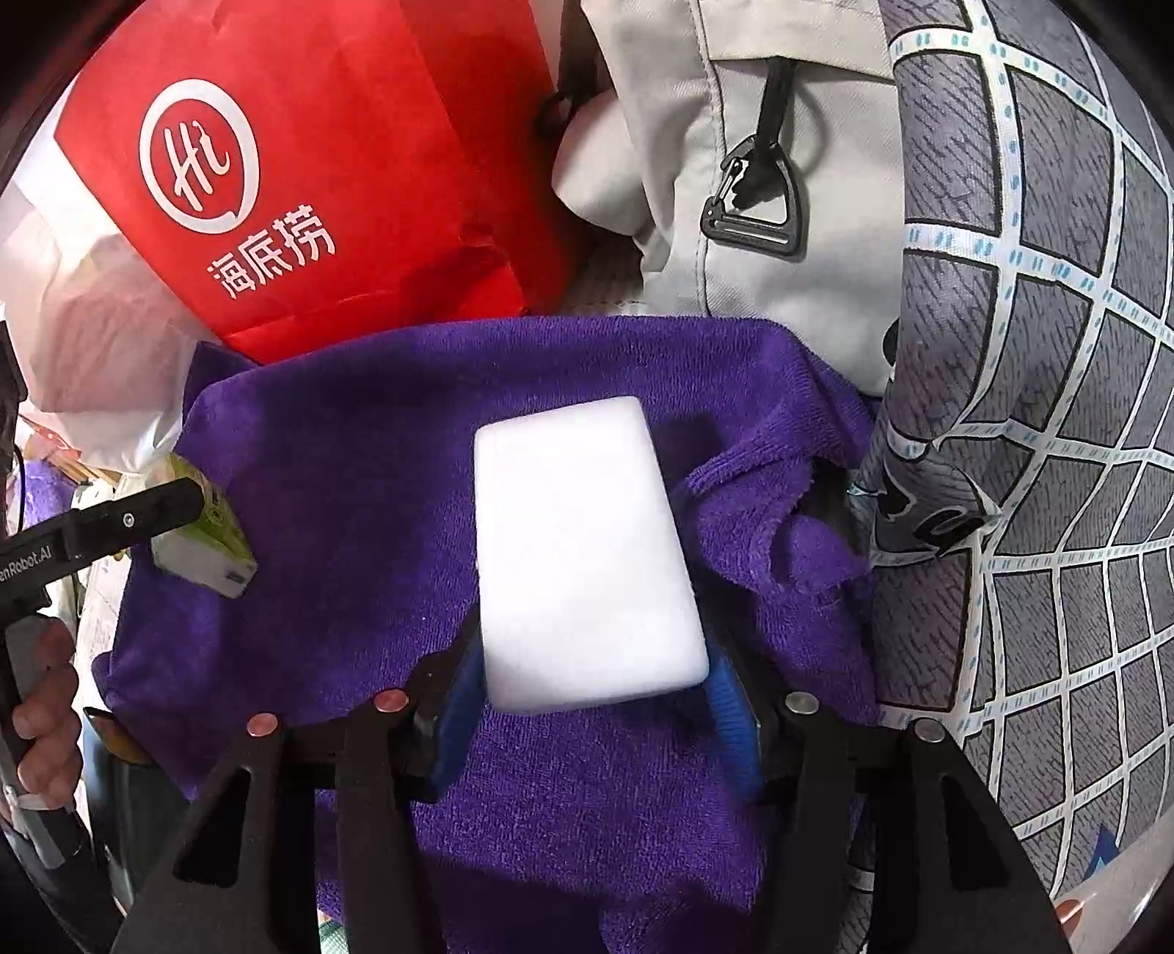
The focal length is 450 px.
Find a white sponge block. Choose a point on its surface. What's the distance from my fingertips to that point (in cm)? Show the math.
Where the fingertips would meet: at (600, 624), depth ≈ 12.9 cm
White sponge block: at (580, 558), depth ≈ 10.2 cm
Forward = object depth − fingertip depth = 10.2 − 12.9 = -2.7 cm
Right of the fingertips ≈ -0.5 cm
Down from the fingertips ≈ -2.3 cm
Straight-line distance = √(forward² + right² + down²) = √((-2.7)² + (-0.5)² + (-2.3)²) = 3.6 cm
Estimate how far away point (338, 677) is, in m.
0.141
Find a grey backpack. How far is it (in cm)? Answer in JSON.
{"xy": [734, 184], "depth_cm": 10.9}
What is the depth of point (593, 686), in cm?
8.9
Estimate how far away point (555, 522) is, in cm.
10.8
